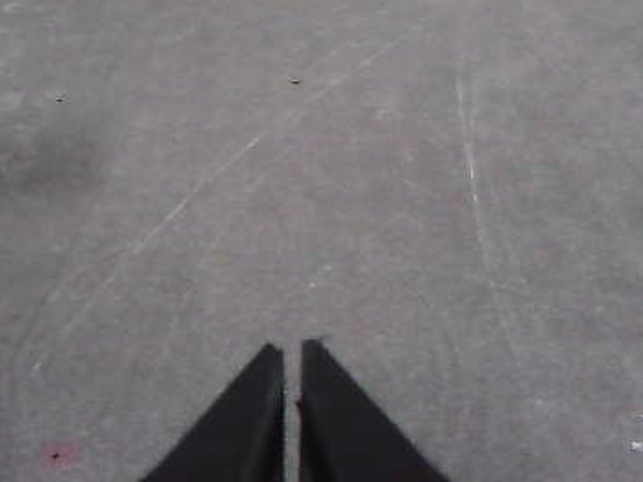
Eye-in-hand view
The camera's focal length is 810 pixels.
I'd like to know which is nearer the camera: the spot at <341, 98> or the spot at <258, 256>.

The spot at <258, 256>.

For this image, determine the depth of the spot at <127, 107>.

16.2 inches.

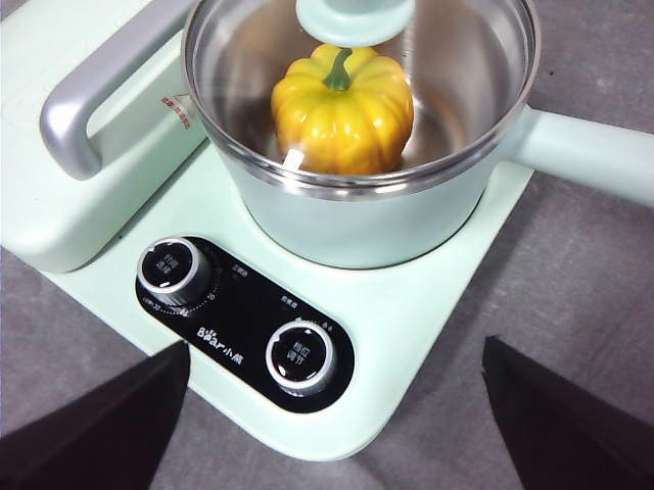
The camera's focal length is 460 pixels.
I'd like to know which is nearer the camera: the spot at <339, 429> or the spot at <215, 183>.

The spot at <339, 429>.

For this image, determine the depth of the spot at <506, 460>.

10.3 inches.

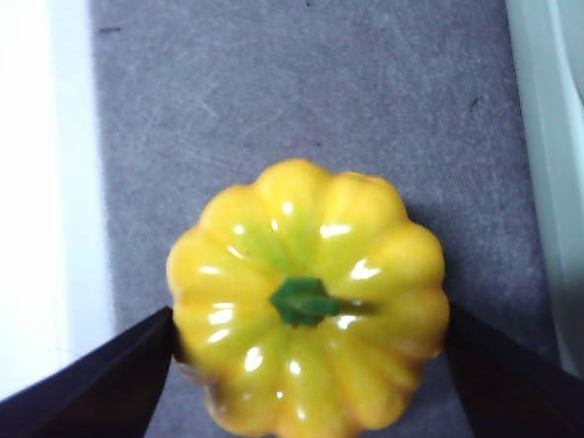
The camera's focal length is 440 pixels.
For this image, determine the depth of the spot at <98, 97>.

6.9 inches.

